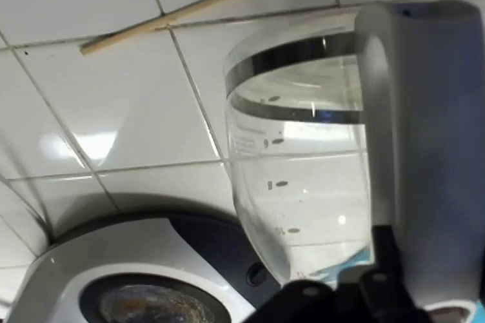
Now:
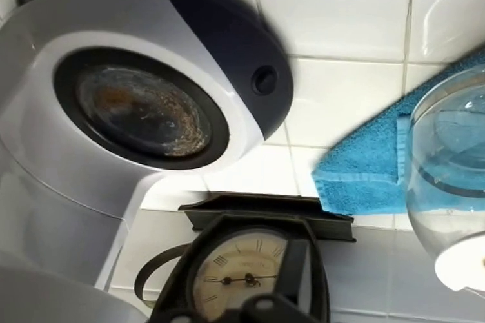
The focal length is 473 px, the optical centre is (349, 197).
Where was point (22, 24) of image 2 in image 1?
[54, 263]
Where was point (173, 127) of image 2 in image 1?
[181, 320]
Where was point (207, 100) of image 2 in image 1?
[211, 299]
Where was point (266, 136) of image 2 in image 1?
hidden
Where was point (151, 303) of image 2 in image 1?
out of view
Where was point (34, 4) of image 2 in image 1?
[65, 246]
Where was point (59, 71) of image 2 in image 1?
[83, 294]
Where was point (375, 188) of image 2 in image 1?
out of view
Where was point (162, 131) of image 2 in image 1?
out of view
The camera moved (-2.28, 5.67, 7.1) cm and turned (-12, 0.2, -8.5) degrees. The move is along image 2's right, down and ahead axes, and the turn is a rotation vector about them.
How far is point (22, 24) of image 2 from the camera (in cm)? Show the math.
Same point in image 1: (54, 263)
Lens distortion: small
Corrected for the turn = (54, 263) rotated by (12, -0.2, 8.5) degrees = (52, 119)
Disparity in y = 119 − 24 = 95 px
Pixels from centre = 119 − 197 = -78 px
Depth = (focal length × move down − pixels from centre × move ahead) / disparity = (473 × 5.67 − (-78) × 7.1) / 95 = (2681.91 − (-553.8)) / 95 = 3235.71 / 95 = 34.1 cm
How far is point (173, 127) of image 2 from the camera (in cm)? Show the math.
Same point in image 1: (181, 320)
Lens distortion: small
Corrected for the turn = (181, 320) rotated by (12, -0.2, 8.5) degrees = (175, 193)
Disparity in y = 193 − 127 = 66 px
Pixels from centre = 193 − 197 = -4 px
Depth = (focal length × move down − pixels from centre × move ahead) / disparity = (473 × 5.67 − (-4) × 7.1) / 66 = (2681.91 − (-28.4)) / 66 = 2710.31 / 66 = 41.1 cm
